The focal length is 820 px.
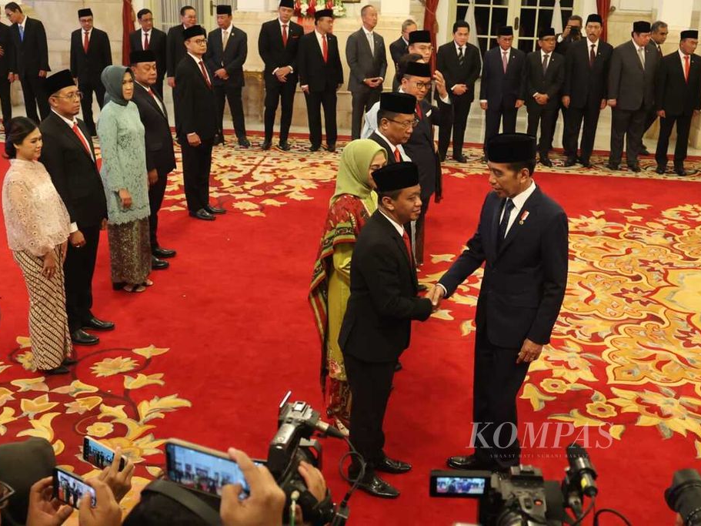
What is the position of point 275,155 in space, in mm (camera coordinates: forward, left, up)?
(9737, 894, 1277)

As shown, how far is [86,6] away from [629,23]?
26.0 ft

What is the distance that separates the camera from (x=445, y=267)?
631 centimetres

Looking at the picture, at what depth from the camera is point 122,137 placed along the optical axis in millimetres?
5233

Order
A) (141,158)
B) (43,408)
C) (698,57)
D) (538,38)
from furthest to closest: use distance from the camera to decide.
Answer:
(538,38) → (698,57) → (141,158) → (43,408)

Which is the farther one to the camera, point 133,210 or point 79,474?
point 133,210

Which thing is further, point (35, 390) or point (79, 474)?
point (35, 390)

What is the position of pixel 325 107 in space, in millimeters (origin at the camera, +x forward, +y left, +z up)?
(9975, 299, 1887)

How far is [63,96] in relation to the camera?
4615 millimetres

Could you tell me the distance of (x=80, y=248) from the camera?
4811mm

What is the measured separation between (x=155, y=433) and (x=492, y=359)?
1667 millimetres

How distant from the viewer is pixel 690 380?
4.64m

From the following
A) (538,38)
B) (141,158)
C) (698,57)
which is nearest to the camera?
(141,158)

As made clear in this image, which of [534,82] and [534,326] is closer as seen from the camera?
[534,326]

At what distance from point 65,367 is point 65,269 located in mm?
601

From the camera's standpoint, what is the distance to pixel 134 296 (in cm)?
559

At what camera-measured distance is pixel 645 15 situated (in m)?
11.4

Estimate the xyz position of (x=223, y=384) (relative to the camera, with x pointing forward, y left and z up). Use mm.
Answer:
(4457, 689, -660)

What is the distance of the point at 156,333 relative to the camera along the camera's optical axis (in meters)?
5.06

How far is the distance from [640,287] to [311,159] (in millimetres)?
4644

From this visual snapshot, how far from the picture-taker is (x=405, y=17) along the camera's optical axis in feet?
35.6

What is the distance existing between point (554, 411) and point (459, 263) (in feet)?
3.72

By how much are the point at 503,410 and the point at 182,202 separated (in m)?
4.86
